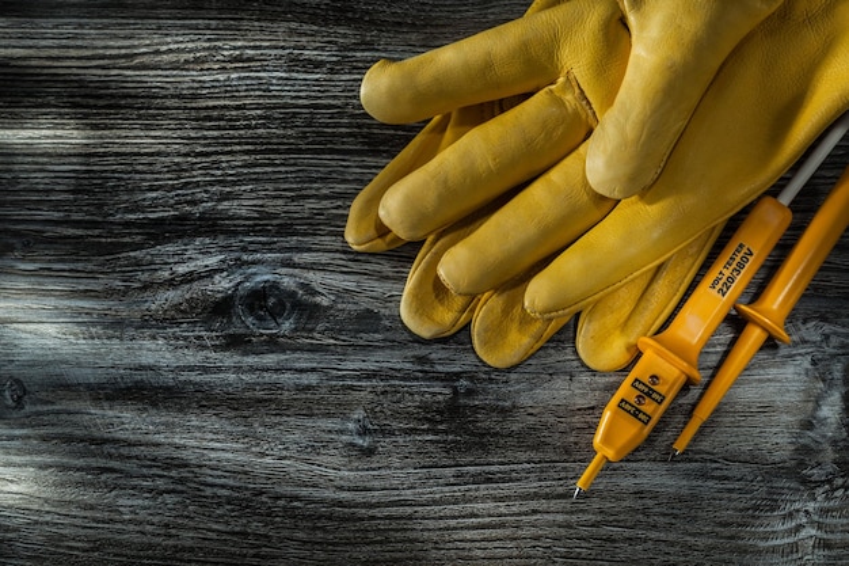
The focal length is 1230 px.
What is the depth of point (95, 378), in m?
0.62
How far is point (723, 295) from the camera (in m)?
0.58
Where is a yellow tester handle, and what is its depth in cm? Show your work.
Position in the image: (685, 338)
Edges: (579, 490), (780, 202)
Apparent size = sqrt((780 - 579)^2 + (490 - 202)^2) = 351 px
Real size: about 16.5 cm
Depth = focal length * real size / apparent size = 1230 * 16.5 / 351 = 57.8 cm
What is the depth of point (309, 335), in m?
0.61
